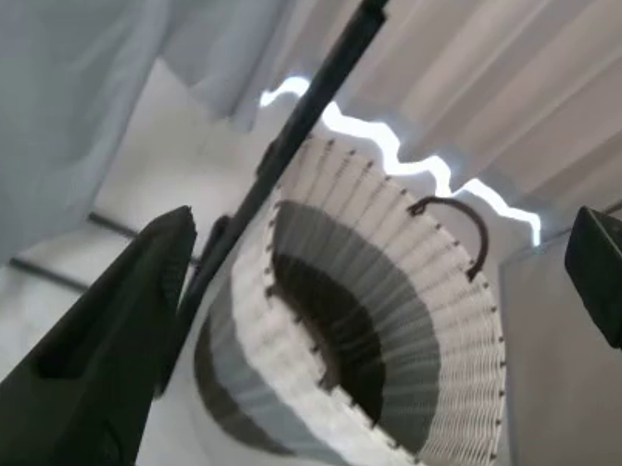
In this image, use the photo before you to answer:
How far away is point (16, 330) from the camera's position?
34.64 inches

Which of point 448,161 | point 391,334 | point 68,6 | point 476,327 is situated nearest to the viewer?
point 68,6

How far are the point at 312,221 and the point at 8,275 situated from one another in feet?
1.788

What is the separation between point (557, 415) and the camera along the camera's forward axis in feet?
3.681

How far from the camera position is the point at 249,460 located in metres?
0.935

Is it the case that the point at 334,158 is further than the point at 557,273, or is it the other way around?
the point at 557,273

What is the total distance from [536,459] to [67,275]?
108.6 cm

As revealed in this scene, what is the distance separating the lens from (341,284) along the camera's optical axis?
98.2 cm

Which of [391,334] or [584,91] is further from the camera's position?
[584,91]

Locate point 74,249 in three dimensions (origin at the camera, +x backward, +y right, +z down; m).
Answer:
(-0.977, -0.444, 0.031)

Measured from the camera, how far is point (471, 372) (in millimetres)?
748

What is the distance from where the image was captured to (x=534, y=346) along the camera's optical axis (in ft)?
4.163

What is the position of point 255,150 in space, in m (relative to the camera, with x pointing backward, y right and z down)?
(-1.275, -0.136, -0.208)

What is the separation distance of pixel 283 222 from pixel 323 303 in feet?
0.707

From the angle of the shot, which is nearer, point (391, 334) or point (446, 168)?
point (391, 334)

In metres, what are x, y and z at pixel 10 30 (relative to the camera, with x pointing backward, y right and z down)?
(-0.449, -0.260, -0.176)

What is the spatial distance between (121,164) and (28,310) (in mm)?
359

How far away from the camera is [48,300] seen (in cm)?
91.9

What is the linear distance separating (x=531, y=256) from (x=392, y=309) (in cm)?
70.9

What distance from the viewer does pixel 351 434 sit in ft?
2.019

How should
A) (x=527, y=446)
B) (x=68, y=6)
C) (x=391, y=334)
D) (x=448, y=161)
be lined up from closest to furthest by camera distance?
(x=68, y=6), (x=391, y=334), (x=527, y=446), (x=448, y=161)

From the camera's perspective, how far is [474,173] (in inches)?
60.64

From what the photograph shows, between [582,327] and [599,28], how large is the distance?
69.4 centimetres
